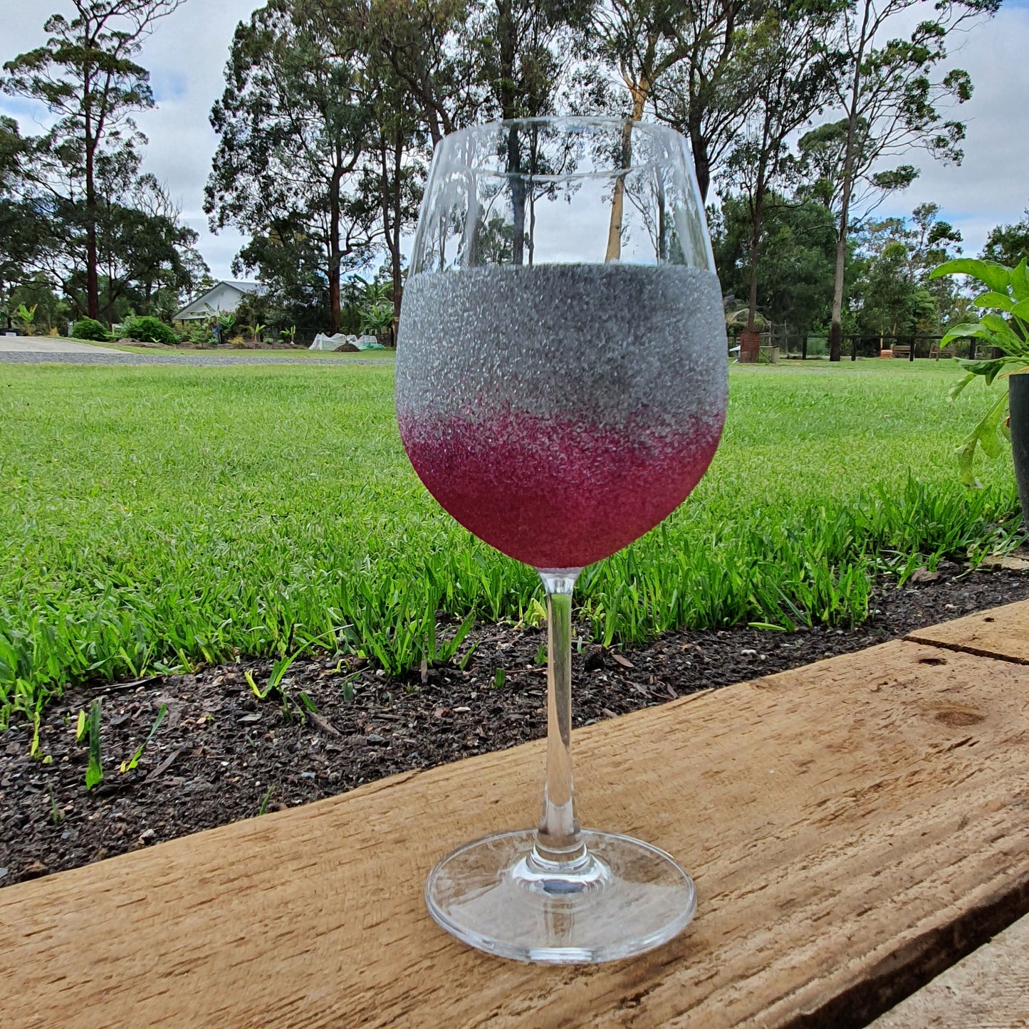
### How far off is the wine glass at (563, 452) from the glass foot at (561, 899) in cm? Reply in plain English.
Roughly 12.4 cm in a straight line.

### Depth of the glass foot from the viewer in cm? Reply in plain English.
The camera is 37.5 cm from the glass foot.

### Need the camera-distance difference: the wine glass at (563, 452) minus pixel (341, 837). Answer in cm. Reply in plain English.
Depth difference is -5.6 cm.

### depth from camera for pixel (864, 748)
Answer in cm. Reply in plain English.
45.0 cm, roughly.

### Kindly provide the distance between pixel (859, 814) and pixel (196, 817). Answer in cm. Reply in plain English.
Looks like 24.7 cm.

